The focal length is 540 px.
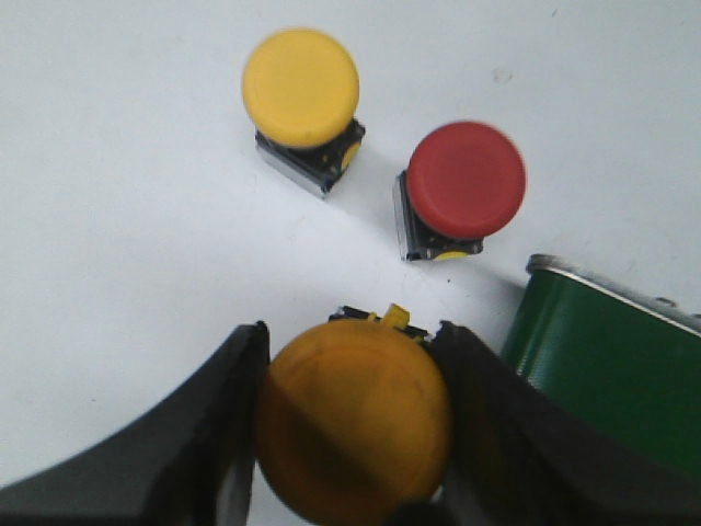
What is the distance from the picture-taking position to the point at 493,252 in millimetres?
247

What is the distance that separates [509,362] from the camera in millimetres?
177

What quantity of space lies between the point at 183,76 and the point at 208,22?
0.095 feet

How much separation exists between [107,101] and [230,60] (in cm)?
6.0

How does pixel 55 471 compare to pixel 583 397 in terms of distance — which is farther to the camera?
pixel 583 397

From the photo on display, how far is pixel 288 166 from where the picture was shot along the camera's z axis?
22.4 cm

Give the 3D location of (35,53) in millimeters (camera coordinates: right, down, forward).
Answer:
(-148, -87, 253)

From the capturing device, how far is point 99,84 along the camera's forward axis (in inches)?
9.93

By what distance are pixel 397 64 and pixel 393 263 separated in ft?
0.314

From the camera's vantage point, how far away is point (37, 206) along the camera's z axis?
24.4 cm

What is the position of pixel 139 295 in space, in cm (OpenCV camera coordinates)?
(-9.4, 2.5, 23.9)

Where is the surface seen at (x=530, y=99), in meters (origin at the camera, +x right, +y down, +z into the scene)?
(0.085, -0.066, 0.257)

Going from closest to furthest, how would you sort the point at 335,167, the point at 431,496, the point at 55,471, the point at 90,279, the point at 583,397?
the point at 55,471 → the point at 431,496 → the point at 583,397 → the point at 335,167 → the point at 90,279

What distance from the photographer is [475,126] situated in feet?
0.577

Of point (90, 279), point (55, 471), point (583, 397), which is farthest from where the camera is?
point (90, 279)

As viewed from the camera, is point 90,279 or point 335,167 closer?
point 335,167

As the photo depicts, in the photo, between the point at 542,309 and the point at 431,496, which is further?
the point at 542,309

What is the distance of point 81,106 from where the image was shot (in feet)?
0.822

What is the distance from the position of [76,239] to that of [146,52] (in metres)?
0.093

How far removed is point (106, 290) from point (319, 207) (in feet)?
0.331

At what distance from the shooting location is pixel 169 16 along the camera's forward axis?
0.845 ft

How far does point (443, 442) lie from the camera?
0.343 ft

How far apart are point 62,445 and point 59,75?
0.166m
